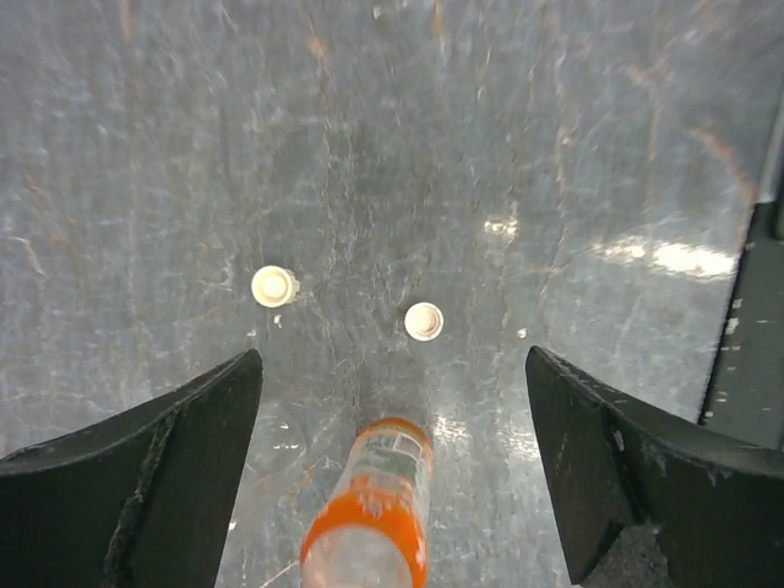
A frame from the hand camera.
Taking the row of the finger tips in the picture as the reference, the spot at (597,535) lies below it.
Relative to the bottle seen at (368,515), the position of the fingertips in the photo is higher.
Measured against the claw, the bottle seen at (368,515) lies left.
